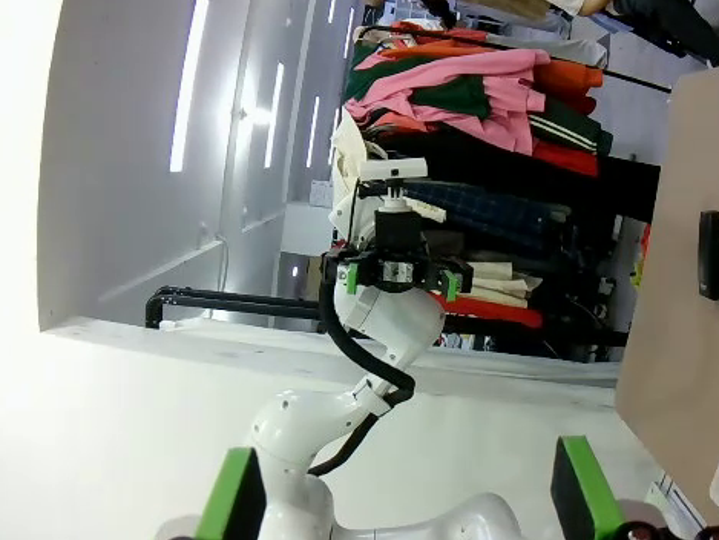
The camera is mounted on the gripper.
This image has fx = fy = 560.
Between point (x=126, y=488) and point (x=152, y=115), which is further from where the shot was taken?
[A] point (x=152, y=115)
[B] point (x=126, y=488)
A
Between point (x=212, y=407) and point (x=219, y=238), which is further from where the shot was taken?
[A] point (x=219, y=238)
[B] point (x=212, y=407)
A
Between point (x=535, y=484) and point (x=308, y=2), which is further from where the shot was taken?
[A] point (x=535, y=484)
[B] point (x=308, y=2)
B
